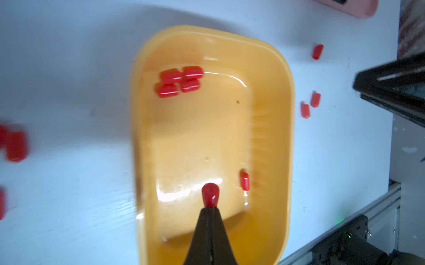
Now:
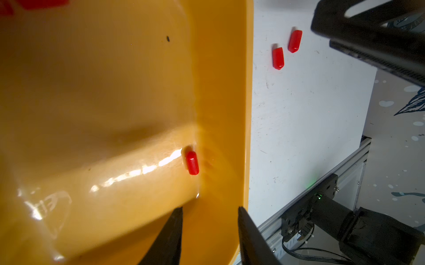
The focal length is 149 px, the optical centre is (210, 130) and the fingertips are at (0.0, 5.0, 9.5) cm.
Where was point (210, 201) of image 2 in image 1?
[256, 214]
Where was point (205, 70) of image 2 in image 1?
[260, 120]
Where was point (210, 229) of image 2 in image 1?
[257, 235]
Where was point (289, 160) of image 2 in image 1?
[317, 193]
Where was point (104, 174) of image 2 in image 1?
[194, 181]
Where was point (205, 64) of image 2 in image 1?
[260, 117]
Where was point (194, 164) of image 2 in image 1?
[247, 182]
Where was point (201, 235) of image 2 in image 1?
[250, 239]
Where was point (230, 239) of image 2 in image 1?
[277, 246]
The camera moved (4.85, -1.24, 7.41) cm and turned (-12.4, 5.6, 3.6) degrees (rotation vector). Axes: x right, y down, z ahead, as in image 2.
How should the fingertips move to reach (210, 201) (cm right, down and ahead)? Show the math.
Match in image 1: (256, 214)
Lens distortion: small
With the camera's turn undone = (256, 214) rotated by (12.4, -5.6, -3.6) degrees = (241, 172)
Shift in x = 241 - 210 = 31 px
Pixels from centre = 241 - 210 = 31 px
Depth = (focal length · move right - pixels from centre · move ahead) / shift = (149 · 4.85 - 31 · 7.41) / 31 = (722.65 - 229.71) / 31 = 492.94 / 31 = 15.9 cm
Right of the camera ≈ 0.0 cm
Down from the camera ≈ 7.2 cm
Offset = (right, down, depth) - fingertips = (0.0, 7.2, 15.9) - (0.0, 5.0, 9.5) = (0.0, 2.2, 6.4) cm
Would the fingertips close on that exact spot? no
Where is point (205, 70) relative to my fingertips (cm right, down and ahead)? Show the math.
Match in image 1: (260, 120)
Lens distortion: small
With the camera's turn undone = (260, 120) rotated by (12.4, -5.6, -3.6) degrees = (244, 85)
Shift in x = 244 - 205 = 39 px
Pixels from centre = 244 - 210 = 34 px
Depth = (focal length · move right - pixels from centre · move ahead) / shift = (149 · 4.85 - 34 · 7.41) / 39 = (722.65 - 251.94) / 39 = 470.71 / 39 = 12.1 cm
Right of the camera ≈ -0.4 cm
Down from the camera ≈ -4.6 cm
Offset = (right, down, depth) - fingertips = (-0.4, -4.6, 12.1) - (0.0, 5.0, 9.5) = (-0.4, -9.6, 2.6) cm
Would the fingertips close on that exact spot? no
